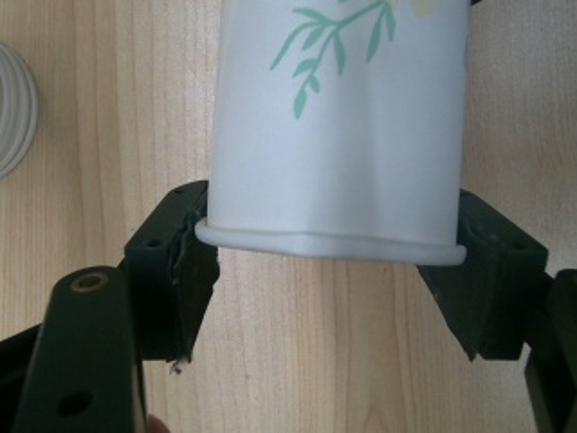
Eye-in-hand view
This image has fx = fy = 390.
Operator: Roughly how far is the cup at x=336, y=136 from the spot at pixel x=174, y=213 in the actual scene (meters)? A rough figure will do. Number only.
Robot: 0.04
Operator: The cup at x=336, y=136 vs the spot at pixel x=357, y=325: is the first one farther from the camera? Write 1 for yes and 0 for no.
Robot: 0
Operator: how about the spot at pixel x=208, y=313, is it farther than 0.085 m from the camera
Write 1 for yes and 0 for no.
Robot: 1
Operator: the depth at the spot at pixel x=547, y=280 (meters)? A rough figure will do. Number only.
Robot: 0.07
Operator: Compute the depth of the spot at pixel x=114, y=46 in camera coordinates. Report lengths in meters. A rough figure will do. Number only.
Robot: 0.18
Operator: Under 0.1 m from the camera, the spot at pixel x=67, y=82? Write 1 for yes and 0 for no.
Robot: 0
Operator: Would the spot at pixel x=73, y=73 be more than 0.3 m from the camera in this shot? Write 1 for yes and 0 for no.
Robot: 0
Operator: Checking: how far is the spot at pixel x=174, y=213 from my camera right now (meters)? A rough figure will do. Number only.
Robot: 0.09
